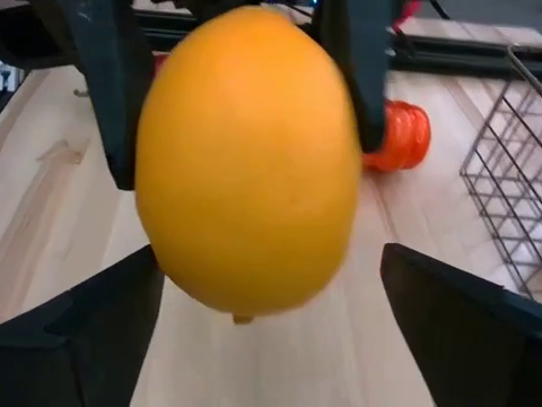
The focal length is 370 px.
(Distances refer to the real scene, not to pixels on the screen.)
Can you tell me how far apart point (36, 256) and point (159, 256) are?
22.8cm

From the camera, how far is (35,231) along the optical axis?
0.880 feet

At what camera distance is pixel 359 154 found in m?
0.08

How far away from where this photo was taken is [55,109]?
0.36m

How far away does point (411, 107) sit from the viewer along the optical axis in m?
0.34

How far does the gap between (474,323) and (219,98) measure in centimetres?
6.5

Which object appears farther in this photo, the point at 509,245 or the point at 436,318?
the point at 509,245

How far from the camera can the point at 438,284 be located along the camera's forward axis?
3.28 inches

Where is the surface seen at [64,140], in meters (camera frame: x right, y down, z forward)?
(-0.196, -0.060, 0.336)

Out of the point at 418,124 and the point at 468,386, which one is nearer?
the point at 468,386

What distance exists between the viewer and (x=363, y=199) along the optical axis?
340mm

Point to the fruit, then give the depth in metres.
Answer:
(247, 159), 0.070 metres

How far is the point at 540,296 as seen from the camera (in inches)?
11.70

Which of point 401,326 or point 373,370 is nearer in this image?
point 401,326

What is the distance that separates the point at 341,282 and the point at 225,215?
225 millimetres

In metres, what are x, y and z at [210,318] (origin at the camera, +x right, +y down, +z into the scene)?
(-0.041, 0.077, 0.247)

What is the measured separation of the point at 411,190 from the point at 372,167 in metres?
0.04

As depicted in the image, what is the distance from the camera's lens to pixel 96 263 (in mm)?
259
